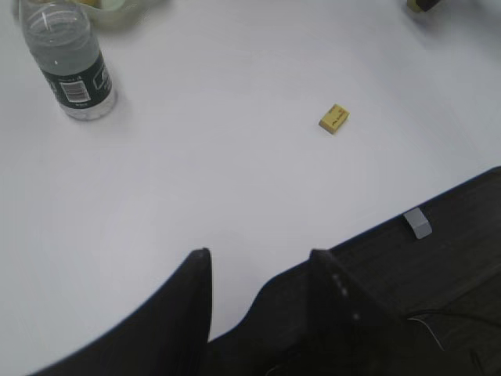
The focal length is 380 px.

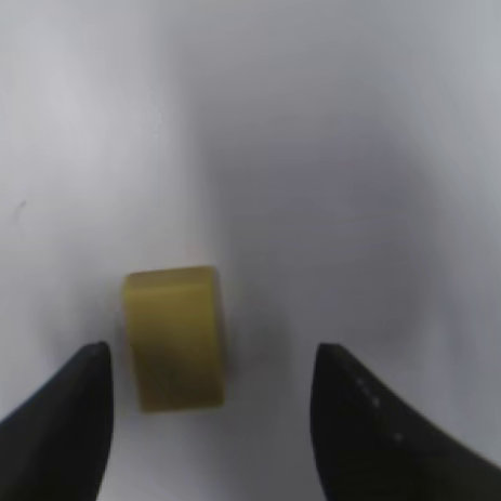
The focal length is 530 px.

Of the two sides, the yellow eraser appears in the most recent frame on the left.
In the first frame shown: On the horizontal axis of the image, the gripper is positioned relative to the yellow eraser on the left.
